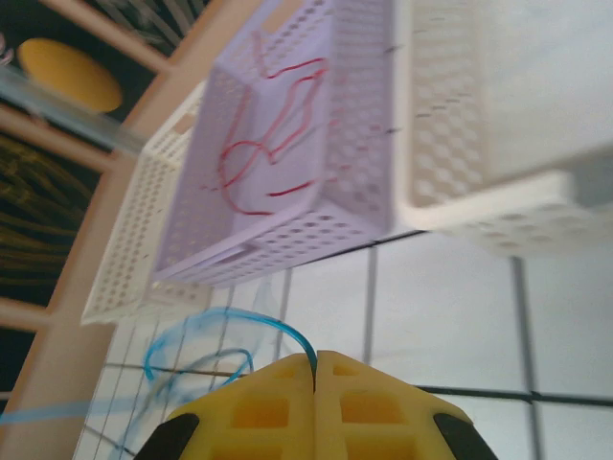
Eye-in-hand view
Pick the nearer of pixel (x=338, y=413) and pixel (x=149, y=186).
[A] pixel (x=149, y=186)
[B] pixel (x=338, y=413)
-> B
Give an estimate of the distance between pixel (x=338, y=413) and pixel (x=162, y=74).
[A] 0.77 m
[B] 0.35 m
[C] 0.16 m
-> A
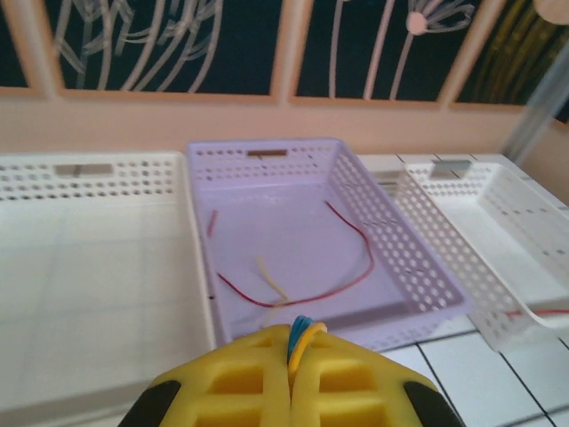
Pick the nearer of pixel (x=441, y=332) and pixel (x=477, y=107).
[A] pixel (x=441, y=332)
[B] pixel (x=477, y=107)
-> A
Give an estimate of the distance between pixel (x=477, y=107) and pixel (x=459, y=333).
[A] 0.75 m
[B] 0.53 m
-> B
